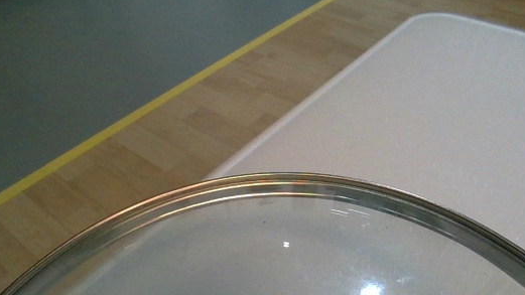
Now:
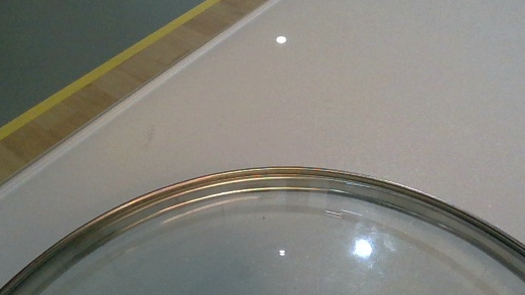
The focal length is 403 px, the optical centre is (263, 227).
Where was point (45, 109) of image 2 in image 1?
[66, 160]
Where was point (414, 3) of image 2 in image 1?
[412, 121]
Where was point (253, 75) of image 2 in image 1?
hidden
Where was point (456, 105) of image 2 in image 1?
hidden
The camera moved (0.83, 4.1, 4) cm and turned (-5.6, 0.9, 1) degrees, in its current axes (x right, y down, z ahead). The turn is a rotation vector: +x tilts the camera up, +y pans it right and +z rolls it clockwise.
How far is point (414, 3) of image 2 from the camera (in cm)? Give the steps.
Match in image 1: (412, 121)
Lens distortion: small
Corrected for the turn = (412, 121) rotated by (5.6, -0.9, -1) degrees = (407, 76)
Shift in y = 76 - 3 = 73 px
Pixels from centre = 76 - 227 = -151 px
Depth = (focal length * move down - pixels from centre * move ahead) / shift = (403 * 4.1 - (-151) * 4) / 73 = (1652.3 - (-604)) / 73 = 2256.3 / 73 = 30.9 cm
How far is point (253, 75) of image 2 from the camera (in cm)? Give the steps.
Match in image 1: hidden, so can't triangulate
Estimated depth: about 25.2 cm
